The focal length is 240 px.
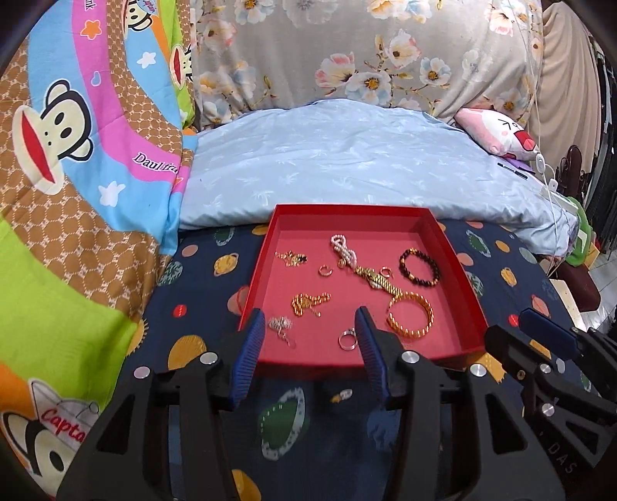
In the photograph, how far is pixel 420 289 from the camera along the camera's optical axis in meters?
0.28

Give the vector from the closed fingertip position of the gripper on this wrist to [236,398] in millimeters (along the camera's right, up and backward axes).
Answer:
(-24, -15, 65)

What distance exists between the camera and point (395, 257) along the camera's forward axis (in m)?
0.32

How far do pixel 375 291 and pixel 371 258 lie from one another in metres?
0.06

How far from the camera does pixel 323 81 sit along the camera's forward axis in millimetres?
860

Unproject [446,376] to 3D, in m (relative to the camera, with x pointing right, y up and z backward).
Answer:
(0.049, -0.045, -0.065)

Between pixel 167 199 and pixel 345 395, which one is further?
pixel 167 199

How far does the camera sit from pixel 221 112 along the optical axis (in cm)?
92.9

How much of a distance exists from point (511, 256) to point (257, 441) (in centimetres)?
47.4

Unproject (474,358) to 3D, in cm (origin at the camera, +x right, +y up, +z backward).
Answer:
(16.1, -10.6, -17.1)

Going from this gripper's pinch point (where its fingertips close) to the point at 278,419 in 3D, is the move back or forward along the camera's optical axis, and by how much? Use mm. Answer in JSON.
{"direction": "forward", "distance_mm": 42}

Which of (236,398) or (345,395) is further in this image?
(345,395)

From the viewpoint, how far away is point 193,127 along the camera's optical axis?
75.6 centimetres

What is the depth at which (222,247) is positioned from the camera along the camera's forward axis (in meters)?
0.36

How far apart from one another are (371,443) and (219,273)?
0.917 ft

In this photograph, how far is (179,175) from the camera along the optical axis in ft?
1.43

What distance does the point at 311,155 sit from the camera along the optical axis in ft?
1.74

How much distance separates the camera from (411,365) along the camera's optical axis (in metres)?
0.07

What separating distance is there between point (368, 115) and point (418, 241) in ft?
2.55

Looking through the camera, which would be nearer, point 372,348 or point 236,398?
point 236,398

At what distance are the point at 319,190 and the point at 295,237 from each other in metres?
0.10

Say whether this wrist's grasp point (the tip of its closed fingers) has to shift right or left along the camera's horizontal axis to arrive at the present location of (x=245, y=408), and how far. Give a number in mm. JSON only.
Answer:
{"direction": "left", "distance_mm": 58}

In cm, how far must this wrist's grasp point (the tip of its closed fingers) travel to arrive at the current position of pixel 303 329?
12.8

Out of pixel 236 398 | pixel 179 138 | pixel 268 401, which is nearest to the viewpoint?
pixel 236 398

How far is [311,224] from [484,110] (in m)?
1.11

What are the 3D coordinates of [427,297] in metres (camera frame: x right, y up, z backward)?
(0.149, -0.059, -0.268)

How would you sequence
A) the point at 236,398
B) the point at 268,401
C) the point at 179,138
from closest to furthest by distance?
the point at 236,398, the point at 268,401, the point at 179,138
